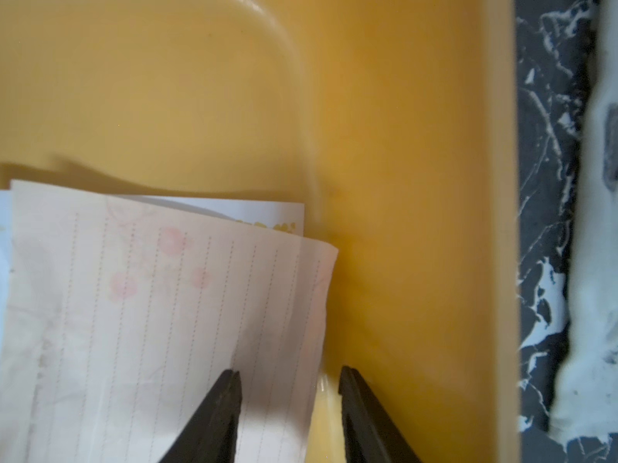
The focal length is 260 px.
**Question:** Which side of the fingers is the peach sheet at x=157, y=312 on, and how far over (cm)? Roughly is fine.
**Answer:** 5 to the left

